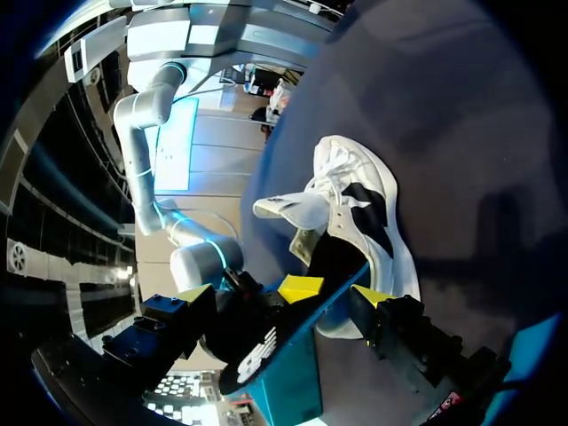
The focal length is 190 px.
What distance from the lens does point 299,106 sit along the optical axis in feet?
1.491

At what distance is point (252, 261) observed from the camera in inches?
34.34

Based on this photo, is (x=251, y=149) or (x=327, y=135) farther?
(x=251, y=149)

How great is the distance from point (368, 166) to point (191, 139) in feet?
6.682

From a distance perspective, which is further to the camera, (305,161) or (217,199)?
(217,199)

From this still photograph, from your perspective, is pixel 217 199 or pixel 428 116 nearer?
pixel 428 116

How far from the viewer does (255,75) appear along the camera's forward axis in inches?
80.25

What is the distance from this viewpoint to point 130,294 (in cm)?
441.2

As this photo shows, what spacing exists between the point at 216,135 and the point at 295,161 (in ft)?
8.263

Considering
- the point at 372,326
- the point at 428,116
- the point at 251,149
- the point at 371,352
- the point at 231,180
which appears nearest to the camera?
the point at 372,326

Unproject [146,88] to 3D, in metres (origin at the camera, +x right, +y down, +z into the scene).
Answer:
(-0.418, -0.399, 0.357)

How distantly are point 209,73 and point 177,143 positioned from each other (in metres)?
1.449

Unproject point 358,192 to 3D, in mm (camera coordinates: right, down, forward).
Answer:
(89, -30, 205)

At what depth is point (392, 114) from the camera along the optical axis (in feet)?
0.661

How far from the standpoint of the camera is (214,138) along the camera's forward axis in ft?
8.130

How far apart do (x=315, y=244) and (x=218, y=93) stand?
10.328ft

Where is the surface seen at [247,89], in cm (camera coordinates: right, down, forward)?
(-51.5, -187.4, 224.1)

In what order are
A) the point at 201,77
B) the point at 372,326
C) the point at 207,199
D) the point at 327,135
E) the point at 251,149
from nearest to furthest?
the point at 372,326 < the point at 327,135 < the point at 201,77 < the point at 207,199 < the point at 251,149

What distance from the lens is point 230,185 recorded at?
2.343 meters

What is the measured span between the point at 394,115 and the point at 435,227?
0.159 m

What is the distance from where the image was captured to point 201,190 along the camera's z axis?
2.161 m

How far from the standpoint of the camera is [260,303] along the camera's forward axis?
200mm

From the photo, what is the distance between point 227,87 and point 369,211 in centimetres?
309.1
